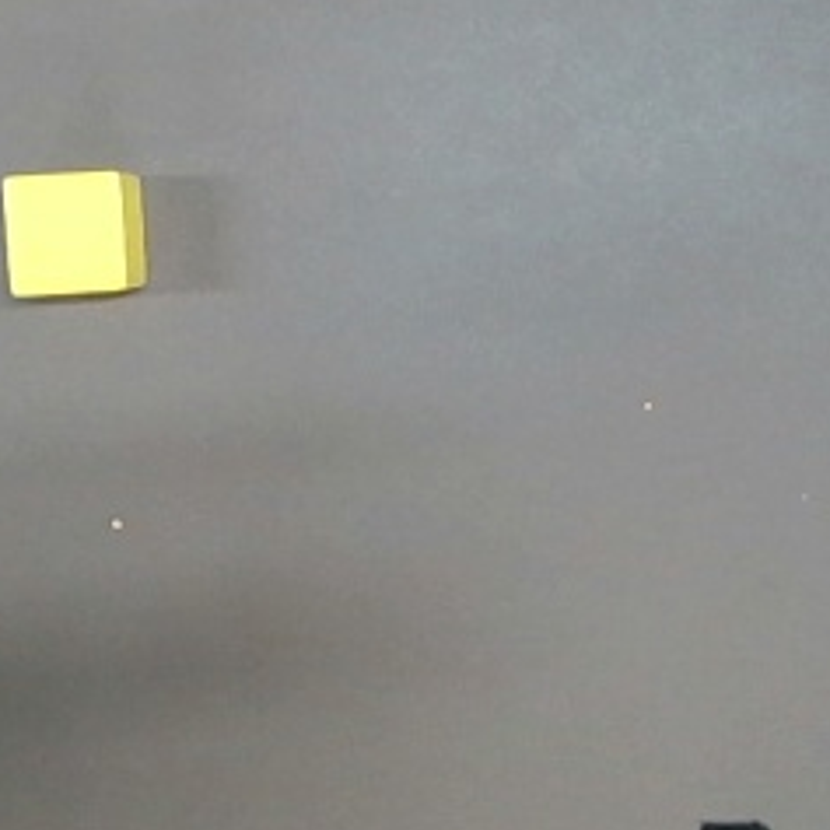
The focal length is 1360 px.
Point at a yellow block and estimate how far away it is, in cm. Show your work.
Position in the image: (75, 222)
Edge pixels: (8, 234), (141, 234)
Size in pixels = 141 − 8 = 133 px
Actual size ≈ 5.5 cm
Depth = focal length × actual size ÷ size in pixels = 1360 × 5.5 ÷ 133 = 56.2 cm
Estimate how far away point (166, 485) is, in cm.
61.7
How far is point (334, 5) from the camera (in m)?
0.597
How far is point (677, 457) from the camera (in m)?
0.611
